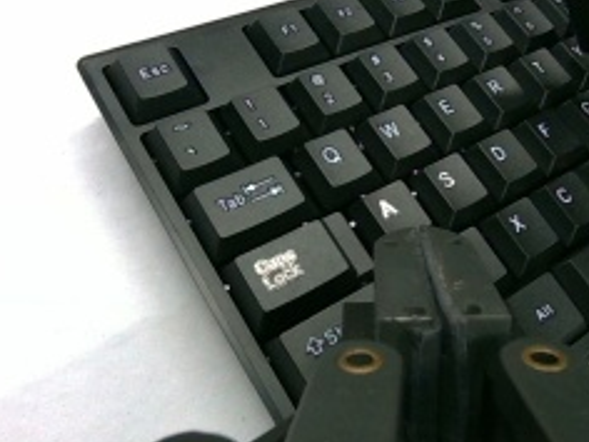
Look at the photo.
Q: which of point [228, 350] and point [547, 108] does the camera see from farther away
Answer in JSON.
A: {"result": "point [547, 108]"}
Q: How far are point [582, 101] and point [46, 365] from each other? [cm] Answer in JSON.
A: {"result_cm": 15.6}
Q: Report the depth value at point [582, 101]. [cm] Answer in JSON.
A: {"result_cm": 15.2}
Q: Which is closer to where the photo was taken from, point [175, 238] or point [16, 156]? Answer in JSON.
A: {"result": "point [175, 238]"}
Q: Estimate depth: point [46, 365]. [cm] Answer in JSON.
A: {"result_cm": 12.3}
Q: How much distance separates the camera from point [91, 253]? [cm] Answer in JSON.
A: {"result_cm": 13.7}
